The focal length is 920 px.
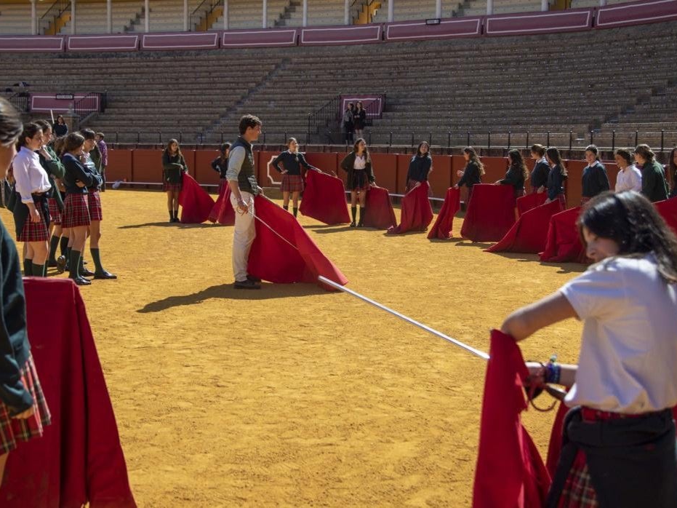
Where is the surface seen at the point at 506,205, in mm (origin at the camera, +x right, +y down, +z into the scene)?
(2538, -730, 13944)

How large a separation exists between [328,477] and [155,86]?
103 ft

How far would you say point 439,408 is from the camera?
17.5 feet

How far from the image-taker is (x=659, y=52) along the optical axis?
25.1 m

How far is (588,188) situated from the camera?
39.2ft

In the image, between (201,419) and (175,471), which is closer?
(175,471)

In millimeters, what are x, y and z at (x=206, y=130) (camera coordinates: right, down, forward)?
(-4433, -4153, 31201)

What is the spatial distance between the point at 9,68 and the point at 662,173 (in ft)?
103

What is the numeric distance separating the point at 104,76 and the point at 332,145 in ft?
42.3

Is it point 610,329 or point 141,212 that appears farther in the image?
point 141,212

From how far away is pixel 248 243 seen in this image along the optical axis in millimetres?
9384

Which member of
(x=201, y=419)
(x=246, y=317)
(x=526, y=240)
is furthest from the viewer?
(x=526, y=240)

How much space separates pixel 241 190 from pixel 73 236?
1734 millimetres

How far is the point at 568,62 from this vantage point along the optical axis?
1066 inches

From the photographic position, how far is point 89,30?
1604 inches

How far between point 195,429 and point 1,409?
2.26 metres

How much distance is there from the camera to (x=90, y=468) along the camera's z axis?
363cm

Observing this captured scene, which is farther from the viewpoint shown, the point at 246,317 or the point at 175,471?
the point at 246,317

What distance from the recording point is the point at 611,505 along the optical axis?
8.35ft

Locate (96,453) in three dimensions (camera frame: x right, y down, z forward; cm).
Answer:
(-94, 78, 362)

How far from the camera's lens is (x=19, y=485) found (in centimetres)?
351

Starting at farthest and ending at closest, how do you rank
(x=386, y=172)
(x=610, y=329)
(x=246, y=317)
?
(x=386, y=172), (x=246, y=317), (x=610, y=329)

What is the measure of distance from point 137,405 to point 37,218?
2.98 m
